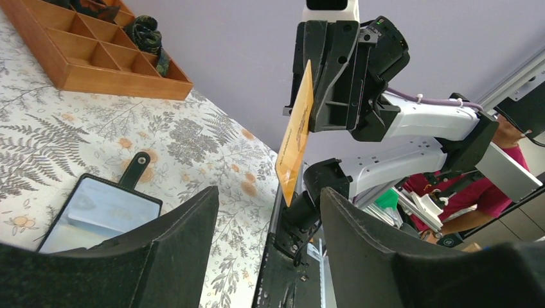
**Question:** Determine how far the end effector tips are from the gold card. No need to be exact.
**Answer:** About 4 cm.

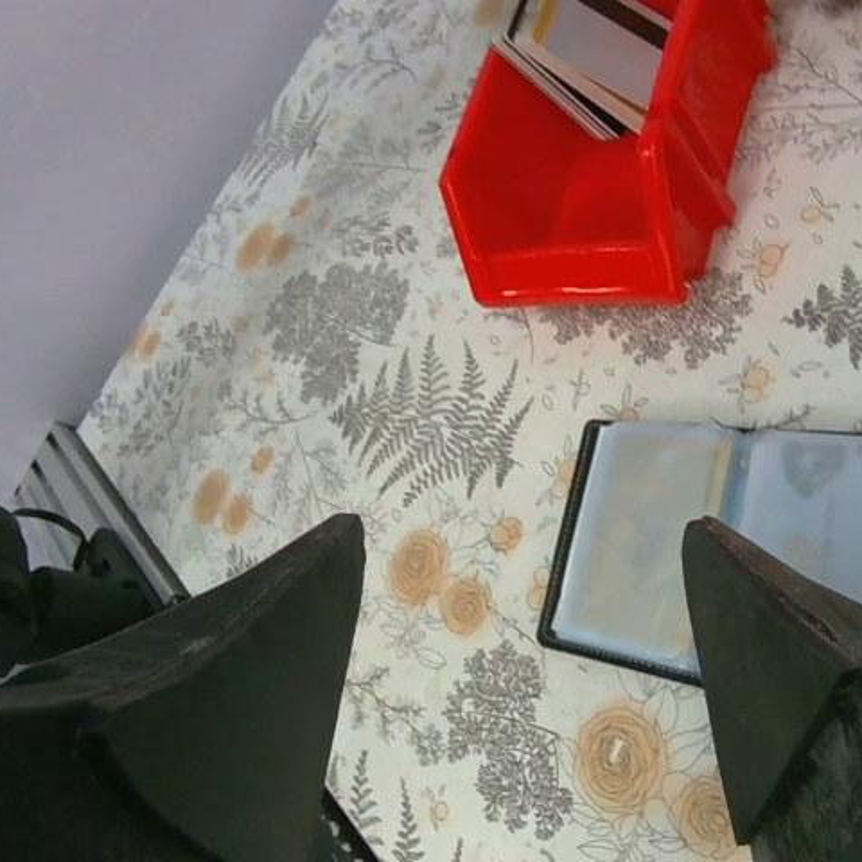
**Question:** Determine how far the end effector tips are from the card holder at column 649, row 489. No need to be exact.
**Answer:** About 18 cm.

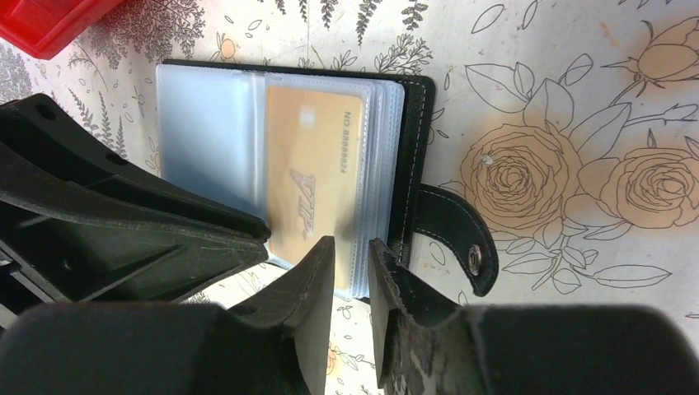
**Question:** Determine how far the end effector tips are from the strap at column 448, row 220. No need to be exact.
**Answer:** About 4 cm.

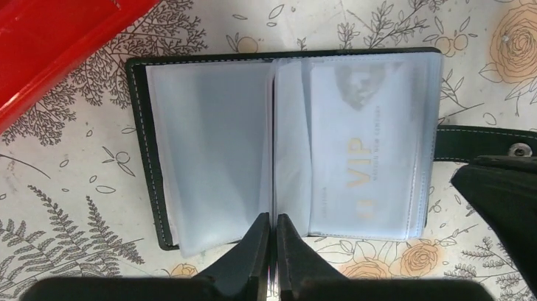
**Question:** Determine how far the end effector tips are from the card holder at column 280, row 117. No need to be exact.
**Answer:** About 5 cm.

